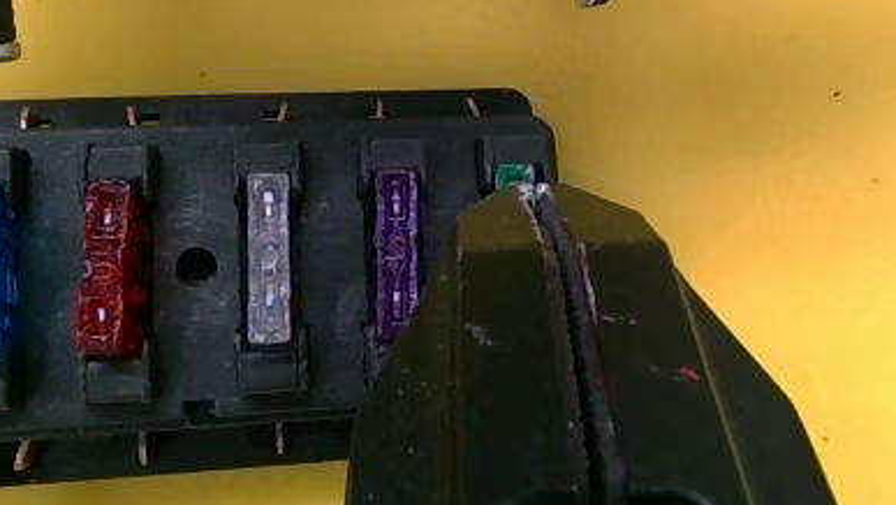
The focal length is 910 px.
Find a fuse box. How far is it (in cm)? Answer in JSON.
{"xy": [63, 290], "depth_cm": 10.2}
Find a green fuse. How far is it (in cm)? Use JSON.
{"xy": [510, 174], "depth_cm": 11.0}
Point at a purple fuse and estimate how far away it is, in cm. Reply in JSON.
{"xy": [397, 186], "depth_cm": 10.5}
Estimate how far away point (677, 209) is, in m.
0.134
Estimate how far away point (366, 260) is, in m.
0.105
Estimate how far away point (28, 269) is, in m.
0.103
